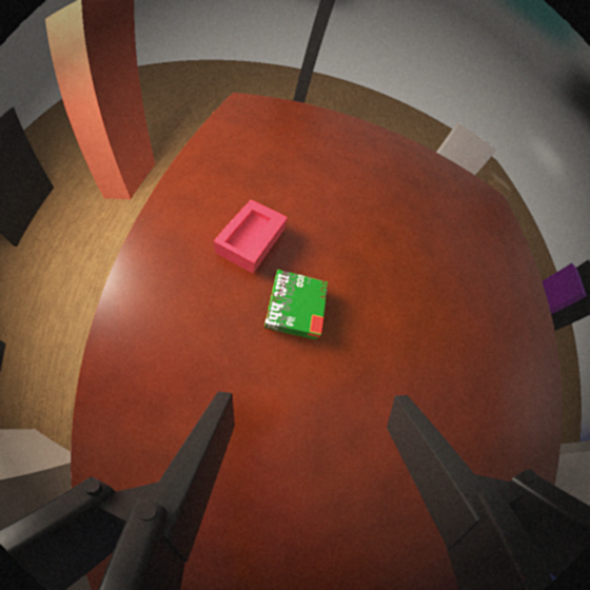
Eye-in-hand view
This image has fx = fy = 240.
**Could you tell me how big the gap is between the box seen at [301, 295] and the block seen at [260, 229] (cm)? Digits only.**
3

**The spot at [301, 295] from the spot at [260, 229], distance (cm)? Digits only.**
11

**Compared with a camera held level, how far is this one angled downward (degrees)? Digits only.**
64

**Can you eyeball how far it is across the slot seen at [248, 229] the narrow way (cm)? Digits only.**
3

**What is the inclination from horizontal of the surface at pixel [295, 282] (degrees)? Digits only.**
0

